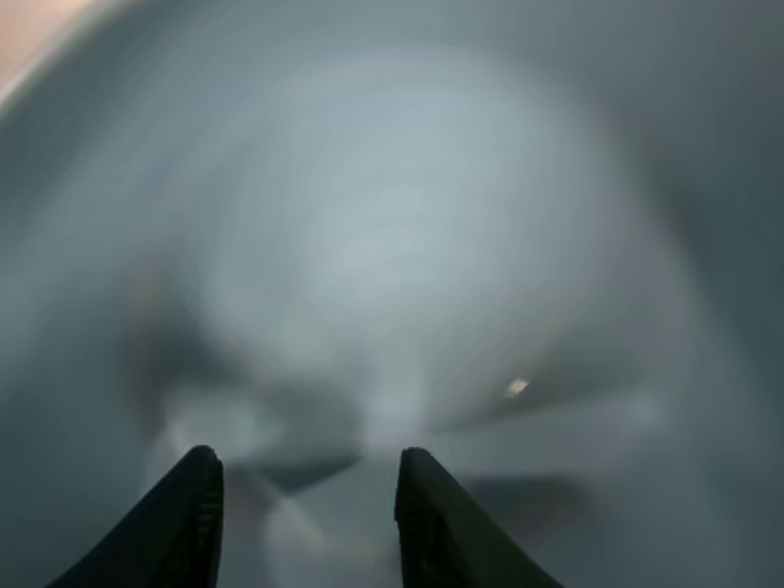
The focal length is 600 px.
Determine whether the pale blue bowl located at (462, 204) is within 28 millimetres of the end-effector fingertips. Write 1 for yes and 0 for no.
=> 0
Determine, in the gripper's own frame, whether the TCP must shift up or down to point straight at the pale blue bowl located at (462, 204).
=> up
